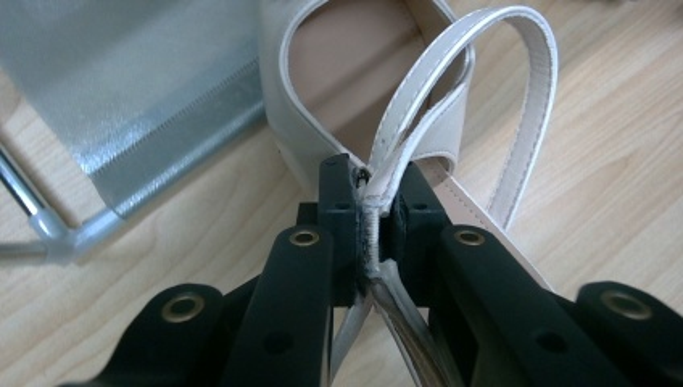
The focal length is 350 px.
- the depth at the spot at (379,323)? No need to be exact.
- About 187 millimetres
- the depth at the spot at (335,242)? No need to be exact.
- About 85 millimetres
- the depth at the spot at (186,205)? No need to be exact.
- About 183 millimetres
